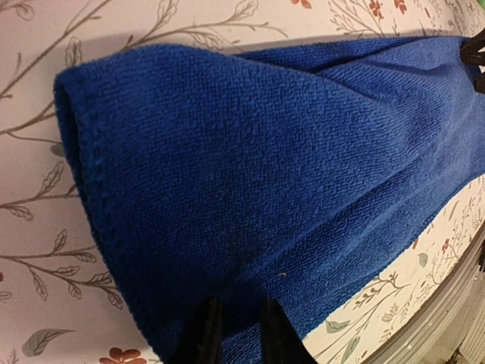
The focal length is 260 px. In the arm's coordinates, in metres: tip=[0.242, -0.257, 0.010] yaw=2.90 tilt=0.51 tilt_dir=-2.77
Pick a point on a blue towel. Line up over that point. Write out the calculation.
Blue towel: pixel (243, 178)
Where the gripper would land: (240, 308)
Error right in the image ≈ 0.002 m
Error up in the image ≈ 0.052 m
Image right, in the arm's axes = (cos(yaw), sin(yaw)) = (cos(2.90), sin(2.90)) = (-0.971, 0.239)
Image up, in the arm's axes = (-sin(yaw), cos(yaw)) = (-0.239, -0.971)
Move = error right × image right + error up × image up = 0.002 × (-0.971, 0.239) + 0.052 × (-0.239, -0.971) = (-0.014, -0.050) m
Target = tip + move = (0.242, -0.257) + (-0.014, -0.050) = (0.228, -0.307) m
Length of the move = √((-0.014)² + (-0.050)²) = 0.052 m
Lined up before moving (within 0.02 m)? 0.052 ≥ 0.02, so no
